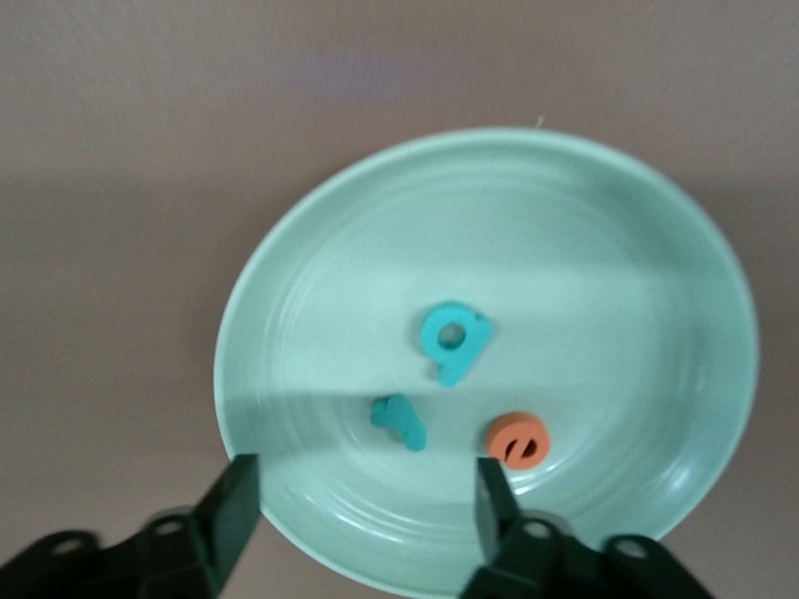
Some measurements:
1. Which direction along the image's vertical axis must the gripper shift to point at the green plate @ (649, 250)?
up
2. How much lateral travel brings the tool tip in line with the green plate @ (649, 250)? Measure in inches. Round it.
right 4
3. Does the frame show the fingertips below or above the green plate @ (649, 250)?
below
